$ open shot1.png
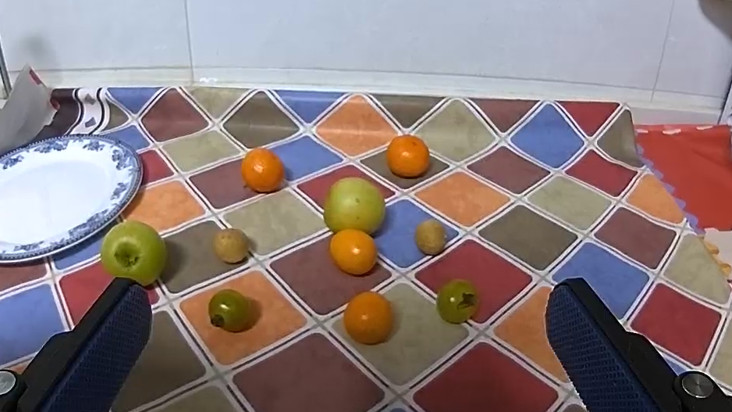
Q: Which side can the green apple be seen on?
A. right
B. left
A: B
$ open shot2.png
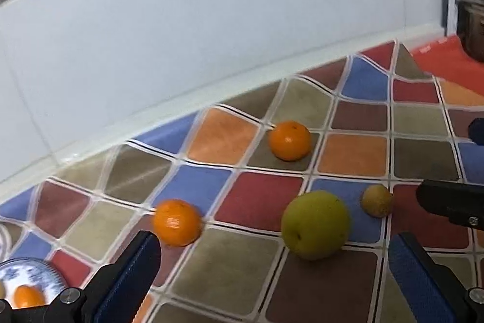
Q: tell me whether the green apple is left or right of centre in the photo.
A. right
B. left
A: A
